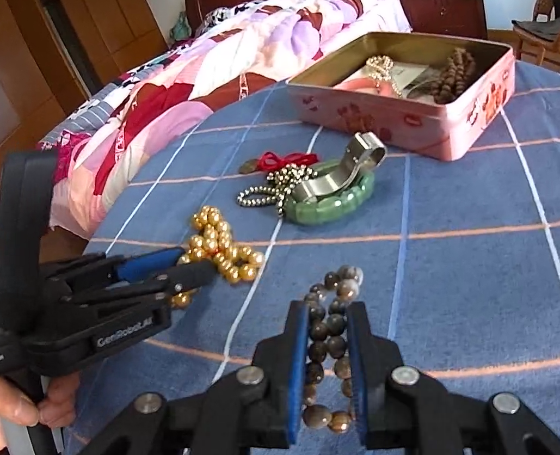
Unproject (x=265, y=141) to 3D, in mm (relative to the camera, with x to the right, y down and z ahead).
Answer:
(-17, -91, 346)

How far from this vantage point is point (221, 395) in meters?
0.070

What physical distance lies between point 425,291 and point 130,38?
3687mm

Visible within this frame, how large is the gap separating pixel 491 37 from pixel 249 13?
64.46 inches

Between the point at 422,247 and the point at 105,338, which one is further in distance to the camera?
the point at 422,247

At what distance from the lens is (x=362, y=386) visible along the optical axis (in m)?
0.073

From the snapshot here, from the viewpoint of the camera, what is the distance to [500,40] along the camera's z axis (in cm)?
163.9

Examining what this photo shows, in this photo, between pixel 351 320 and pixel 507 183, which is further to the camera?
pixel 507 183

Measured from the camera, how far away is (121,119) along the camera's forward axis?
1.035 m

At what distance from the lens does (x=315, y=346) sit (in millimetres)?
110

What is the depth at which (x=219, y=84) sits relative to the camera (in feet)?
2.850

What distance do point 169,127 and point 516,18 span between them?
2344 mm

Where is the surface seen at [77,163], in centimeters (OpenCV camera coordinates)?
(-68.4, -20.9, 95.4)

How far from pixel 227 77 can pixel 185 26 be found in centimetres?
244.4

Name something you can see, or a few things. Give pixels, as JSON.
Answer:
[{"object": "dark bracelet", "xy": [333, 336]}]

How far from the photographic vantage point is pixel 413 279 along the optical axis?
168mm

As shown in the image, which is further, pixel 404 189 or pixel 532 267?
pixel 404 189

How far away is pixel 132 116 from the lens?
88.1cm
